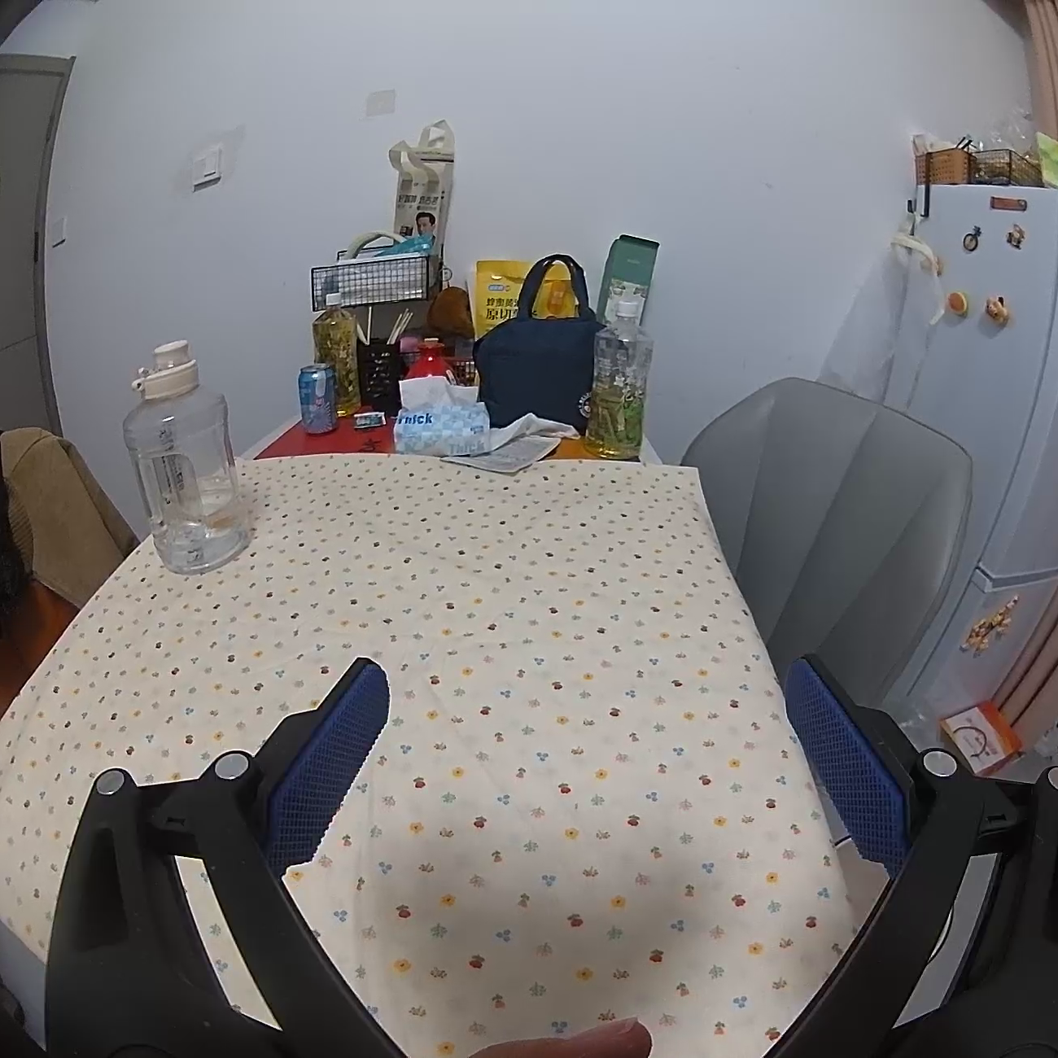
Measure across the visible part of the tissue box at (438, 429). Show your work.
Real size: about 13.6 cm
Edge pixels: (393, 431), (489, 428)
Apparent size = sqrt((489 - 393)^2 + (431 - 428)^2) = 96 px
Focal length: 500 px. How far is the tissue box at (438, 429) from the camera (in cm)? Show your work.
Distance from the camera = focal length * real size / apparent size = 500 * 13.6 / 96 = 70.8 cm
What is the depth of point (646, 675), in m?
0.367
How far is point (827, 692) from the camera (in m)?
0.092
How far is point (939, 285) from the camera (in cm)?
87.0
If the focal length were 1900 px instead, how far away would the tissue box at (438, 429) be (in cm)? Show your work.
Distance from the camera = focal length * real size / apparent size = 1900 * 13.6 / 96 = 269.2 cm
